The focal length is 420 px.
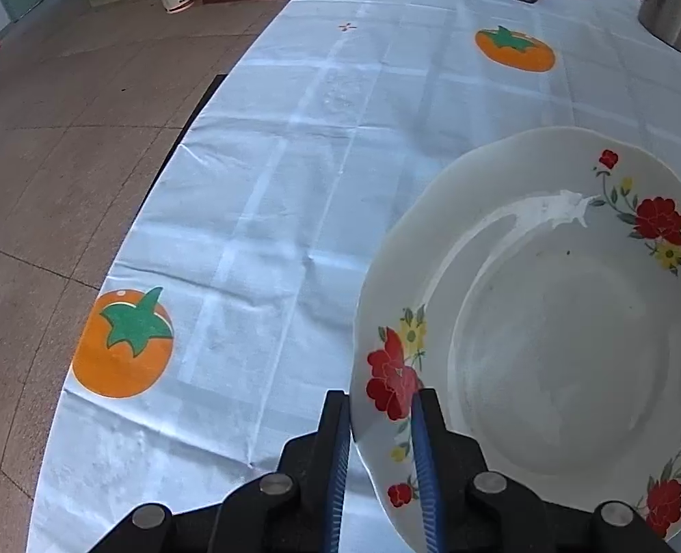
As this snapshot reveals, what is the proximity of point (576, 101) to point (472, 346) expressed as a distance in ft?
1.035

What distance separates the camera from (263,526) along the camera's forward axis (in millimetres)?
64

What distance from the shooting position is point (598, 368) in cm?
14.3

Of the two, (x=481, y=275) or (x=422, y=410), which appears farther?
(x=481, y=275)

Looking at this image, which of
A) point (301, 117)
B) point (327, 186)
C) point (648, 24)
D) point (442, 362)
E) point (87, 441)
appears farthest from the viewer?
point (648, 24)

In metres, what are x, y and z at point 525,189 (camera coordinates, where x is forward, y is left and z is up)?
(0.142, -0.068, 0.033)

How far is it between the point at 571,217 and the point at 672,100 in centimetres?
37.4

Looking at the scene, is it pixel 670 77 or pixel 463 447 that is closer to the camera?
pixel 463 447

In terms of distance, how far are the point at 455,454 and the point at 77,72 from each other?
309.6cm

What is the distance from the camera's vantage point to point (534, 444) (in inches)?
5.51

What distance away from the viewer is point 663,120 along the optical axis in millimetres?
312

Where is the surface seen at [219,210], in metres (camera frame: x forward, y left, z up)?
(0.300, 0.090, 0.049)

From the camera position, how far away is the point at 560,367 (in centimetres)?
14.5

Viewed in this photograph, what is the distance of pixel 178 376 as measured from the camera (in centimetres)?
24.2

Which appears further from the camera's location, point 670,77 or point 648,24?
point 648,24

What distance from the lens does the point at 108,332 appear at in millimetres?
263

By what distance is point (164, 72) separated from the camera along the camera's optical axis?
6.313ft

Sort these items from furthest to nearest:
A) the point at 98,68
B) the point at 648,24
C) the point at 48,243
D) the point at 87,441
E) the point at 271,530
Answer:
1. the point at 98,68
2. the point at 48,243
3. the point at 648,24
4. the point at 87,441
5. the point at 271,530

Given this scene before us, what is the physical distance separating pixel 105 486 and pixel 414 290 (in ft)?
0.750

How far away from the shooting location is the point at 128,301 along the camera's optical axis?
272 millimetres

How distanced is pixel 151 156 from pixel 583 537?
1.840 m

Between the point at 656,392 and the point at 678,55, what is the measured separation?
552 mm

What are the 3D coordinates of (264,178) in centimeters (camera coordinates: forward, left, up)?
(31.0, 5.8, 7.5)
